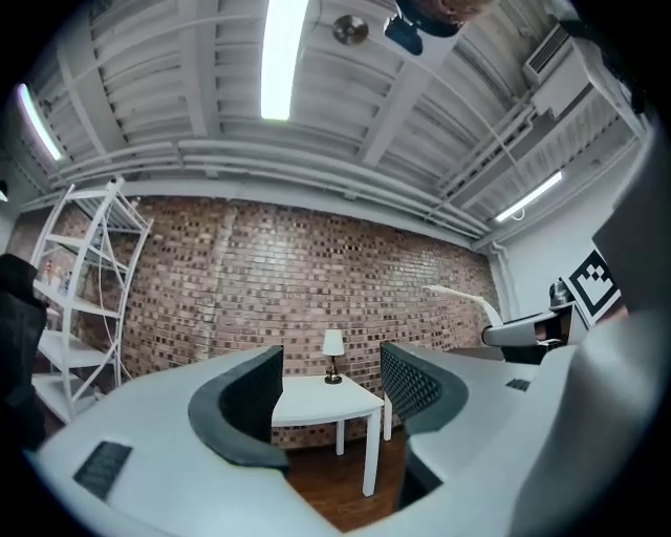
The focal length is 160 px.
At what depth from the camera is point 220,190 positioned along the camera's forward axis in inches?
54.41

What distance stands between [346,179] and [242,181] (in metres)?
1.15

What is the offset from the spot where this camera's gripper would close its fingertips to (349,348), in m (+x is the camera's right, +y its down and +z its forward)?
(0.121, 0.663, 1.175)

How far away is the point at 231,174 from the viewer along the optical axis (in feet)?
4.89

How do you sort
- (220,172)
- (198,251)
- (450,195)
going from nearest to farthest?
(198,251)
(220,172)
(450,195)

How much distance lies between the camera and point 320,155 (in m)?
1.25

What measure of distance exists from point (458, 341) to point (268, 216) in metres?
2.84

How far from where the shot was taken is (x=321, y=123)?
4.145 ft

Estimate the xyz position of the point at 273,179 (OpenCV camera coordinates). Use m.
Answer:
(-0.721, -1.018, 1.646)

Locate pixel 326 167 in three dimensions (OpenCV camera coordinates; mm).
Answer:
(-83, -1007, 1442)

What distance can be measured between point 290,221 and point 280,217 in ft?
0.38

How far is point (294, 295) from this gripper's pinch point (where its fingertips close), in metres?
1.25

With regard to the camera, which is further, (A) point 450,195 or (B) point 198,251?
(A) point 450,195

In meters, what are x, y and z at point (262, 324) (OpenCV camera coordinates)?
(-0.563, 0.452, 1.131)

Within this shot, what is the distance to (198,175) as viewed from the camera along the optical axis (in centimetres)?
134.3

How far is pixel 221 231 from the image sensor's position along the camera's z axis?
1.26 meters

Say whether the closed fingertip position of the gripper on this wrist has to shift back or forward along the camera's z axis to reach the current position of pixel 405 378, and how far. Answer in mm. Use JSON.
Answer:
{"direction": "back", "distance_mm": 29}

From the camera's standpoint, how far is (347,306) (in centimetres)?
141.6

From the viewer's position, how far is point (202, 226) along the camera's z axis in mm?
1208

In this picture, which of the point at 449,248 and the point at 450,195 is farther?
the point at 449,248

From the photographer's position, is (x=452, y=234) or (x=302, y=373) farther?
(x=452, y=234)

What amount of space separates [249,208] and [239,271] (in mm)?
668

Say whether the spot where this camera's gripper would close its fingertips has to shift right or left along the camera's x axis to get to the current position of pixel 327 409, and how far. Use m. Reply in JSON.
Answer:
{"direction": "left", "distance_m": 0.041}

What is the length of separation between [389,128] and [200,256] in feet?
6.53

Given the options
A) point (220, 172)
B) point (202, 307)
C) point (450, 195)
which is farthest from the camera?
point (450, 195)

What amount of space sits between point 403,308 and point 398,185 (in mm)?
1355

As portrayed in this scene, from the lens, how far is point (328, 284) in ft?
4.70
